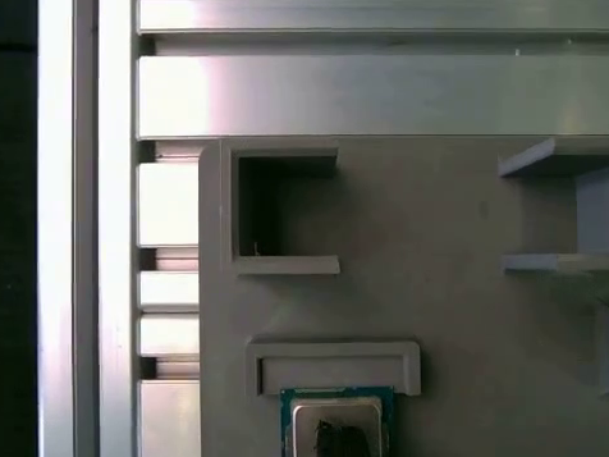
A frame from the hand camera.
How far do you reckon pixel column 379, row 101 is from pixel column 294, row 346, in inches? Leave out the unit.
3.7
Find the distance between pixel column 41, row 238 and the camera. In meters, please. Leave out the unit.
0.186
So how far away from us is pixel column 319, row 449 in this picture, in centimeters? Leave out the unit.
14.5
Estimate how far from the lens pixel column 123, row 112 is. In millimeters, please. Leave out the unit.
188
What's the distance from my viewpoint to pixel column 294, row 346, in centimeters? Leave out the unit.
16.7
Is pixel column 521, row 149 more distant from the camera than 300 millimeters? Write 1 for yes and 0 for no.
0
